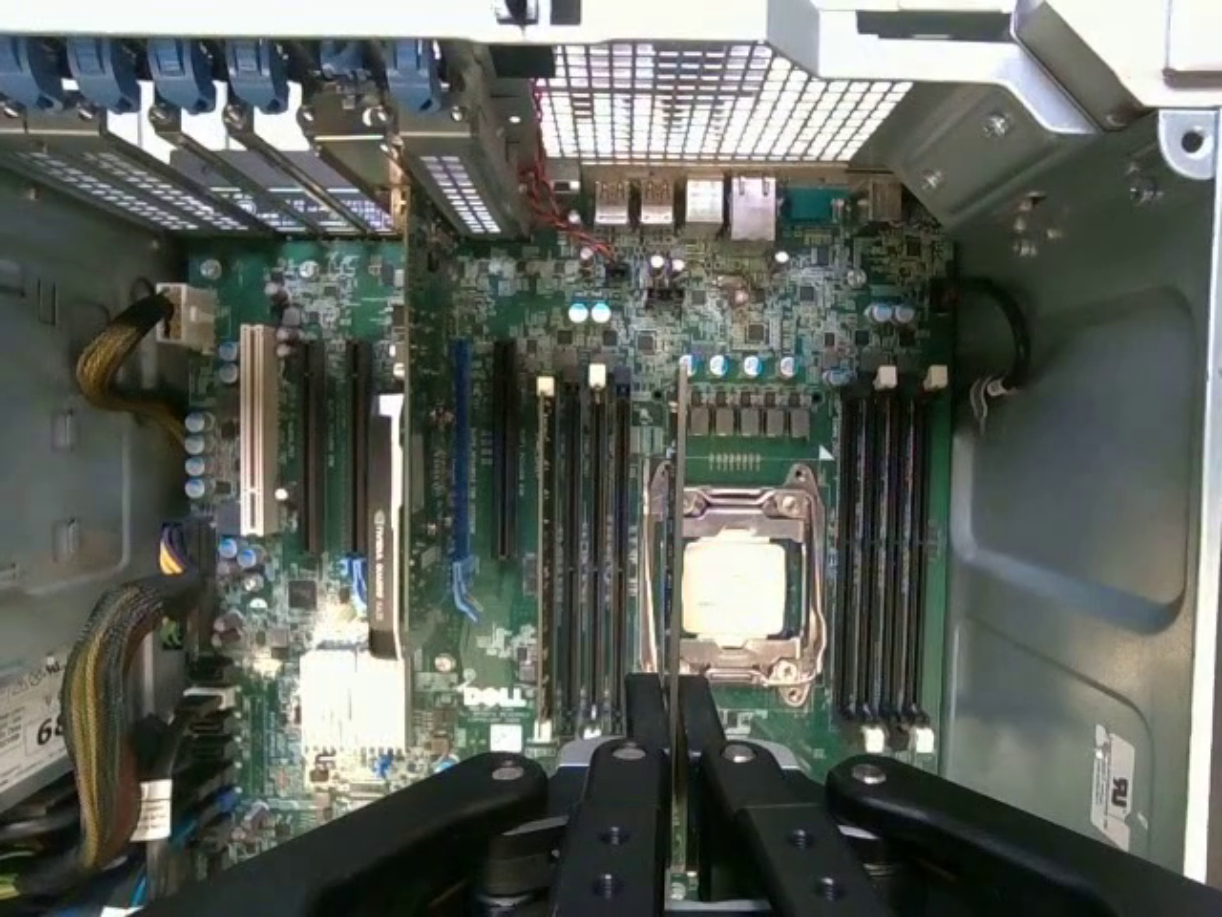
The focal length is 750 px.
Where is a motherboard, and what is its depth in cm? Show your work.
Position in the image: (455, 444)
Edges: (217, 544), (947, 496)
Apparent size = sqrt((947 - 217)^2 + (544 - 496)^2) = 732 px
Real size: about 30.5 cm
Distance = focal length * real size / apparent size = 750 * 30.5 / 732 = 31.2 cm
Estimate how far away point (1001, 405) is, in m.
0.282
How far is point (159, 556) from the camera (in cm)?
30.6
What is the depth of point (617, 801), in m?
0.094
